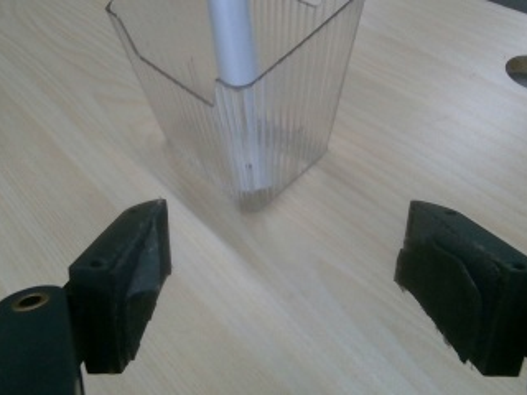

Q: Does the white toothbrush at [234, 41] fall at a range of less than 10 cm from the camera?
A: no
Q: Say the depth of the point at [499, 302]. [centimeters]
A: Somewhere near 6.9 cm.
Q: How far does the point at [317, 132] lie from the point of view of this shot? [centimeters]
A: 22.8 cm, roughly.
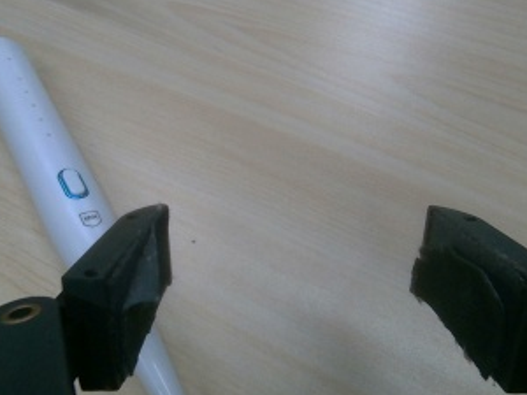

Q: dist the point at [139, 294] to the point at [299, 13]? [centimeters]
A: Around 21.8 cm, point to point.
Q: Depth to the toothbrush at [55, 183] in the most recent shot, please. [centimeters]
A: The camera is 14.7 cm from the toothbrush at [55, 183] in the most recent shot.
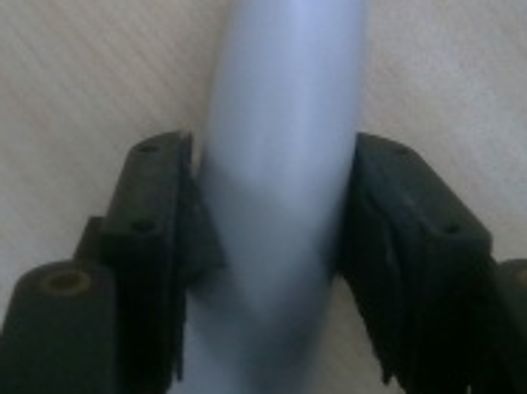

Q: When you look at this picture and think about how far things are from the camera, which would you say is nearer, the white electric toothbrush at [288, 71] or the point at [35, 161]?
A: The closer one is the white electric toothbrush at [288, 71].
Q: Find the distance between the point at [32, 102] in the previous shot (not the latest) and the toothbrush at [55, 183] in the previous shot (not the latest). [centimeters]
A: I get 4.8 cm.
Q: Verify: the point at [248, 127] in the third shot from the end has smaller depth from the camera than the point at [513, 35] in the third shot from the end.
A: yes
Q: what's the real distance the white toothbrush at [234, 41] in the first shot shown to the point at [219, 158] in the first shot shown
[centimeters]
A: My estimate is 6.3 cm.
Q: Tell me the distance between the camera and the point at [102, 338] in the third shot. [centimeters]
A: Approximately 5.9 cm.
